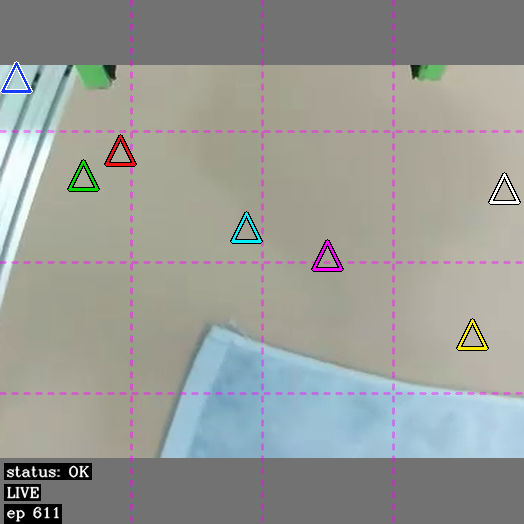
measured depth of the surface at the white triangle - 0.412m
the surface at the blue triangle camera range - 0.477m
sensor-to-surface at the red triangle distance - 0.365m
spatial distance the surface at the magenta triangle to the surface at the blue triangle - 0.366m
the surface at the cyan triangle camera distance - 0.380m
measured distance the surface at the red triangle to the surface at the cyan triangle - 0.108m
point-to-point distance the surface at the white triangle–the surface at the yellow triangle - 0.128m
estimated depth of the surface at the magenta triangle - 0.390m
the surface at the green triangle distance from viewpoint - 0.361m
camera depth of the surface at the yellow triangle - 0.410m
